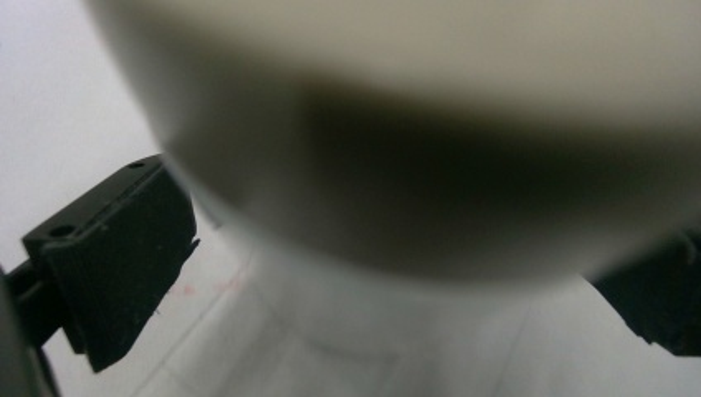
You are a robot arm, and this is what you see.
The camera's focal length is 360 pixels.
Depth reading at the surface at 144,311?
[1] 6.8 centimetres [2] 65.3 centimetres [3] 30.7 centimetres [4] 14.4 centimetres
1
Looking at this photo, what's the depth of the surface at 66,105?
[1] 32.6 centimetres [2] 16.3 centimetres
2
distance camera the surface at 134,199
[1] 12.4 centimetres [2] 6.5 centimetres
2
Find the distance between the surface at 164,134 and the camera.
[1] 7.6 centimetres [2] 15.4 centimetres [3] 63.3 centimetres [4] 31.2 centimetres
2
